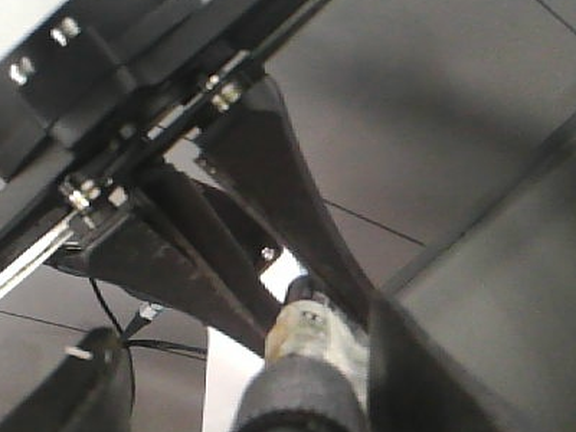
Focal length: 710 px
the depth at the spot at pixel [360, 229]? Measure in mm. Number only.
1184
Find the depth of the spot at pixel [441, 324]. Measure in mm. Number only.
1258
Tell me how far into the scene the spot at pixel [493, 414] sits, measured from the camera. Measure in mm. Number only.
85
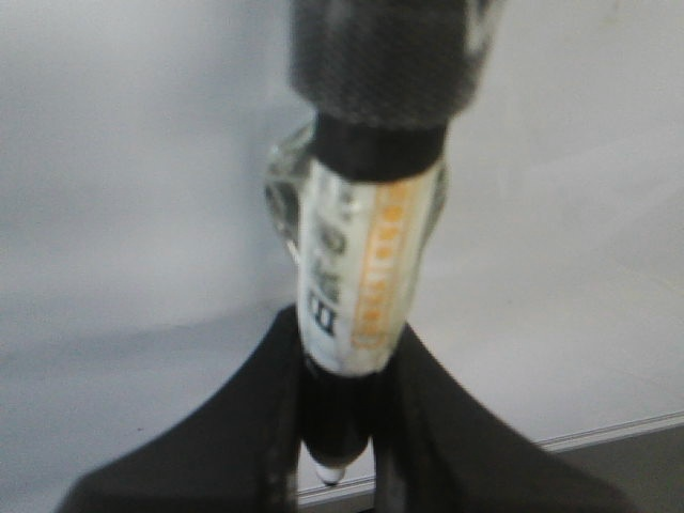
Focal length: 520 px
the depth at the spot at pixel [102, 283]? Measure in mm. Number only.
110
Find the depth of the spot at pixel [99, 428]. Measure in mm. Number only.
161
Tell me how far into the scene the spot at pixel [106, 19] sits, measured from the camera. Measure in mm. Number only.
74
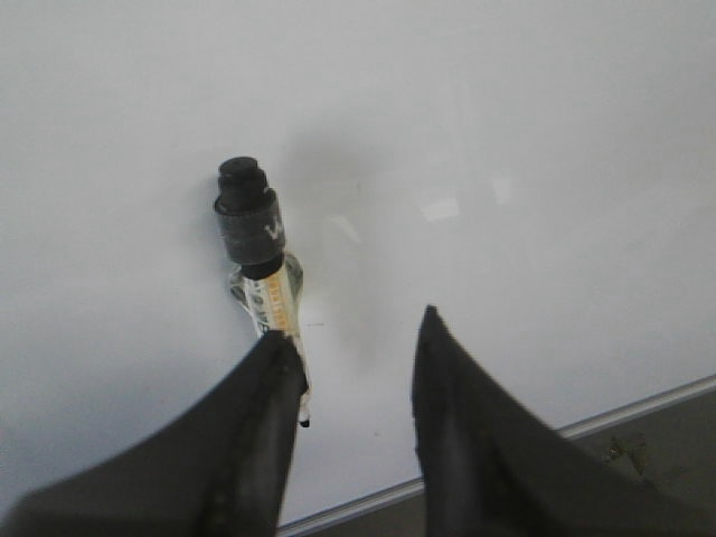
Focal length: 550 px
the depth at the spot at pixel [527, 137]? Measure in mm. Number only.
227
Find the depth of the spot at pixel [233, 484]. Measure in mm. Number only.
71
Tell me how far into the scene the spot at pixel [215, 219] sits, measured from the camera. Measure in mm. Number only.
211
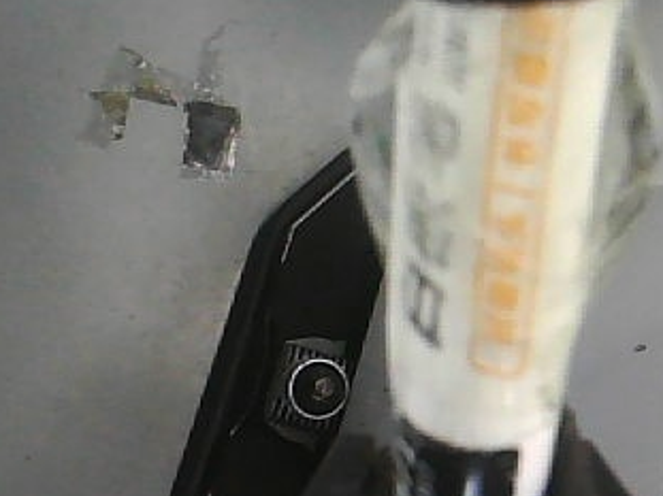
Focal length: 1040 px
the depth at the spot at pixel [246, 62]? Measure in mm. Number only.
1081
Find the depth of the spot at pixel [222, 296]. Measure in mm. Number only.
1044
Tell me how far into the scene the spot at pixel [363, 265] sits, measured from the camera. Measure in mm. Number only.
1006
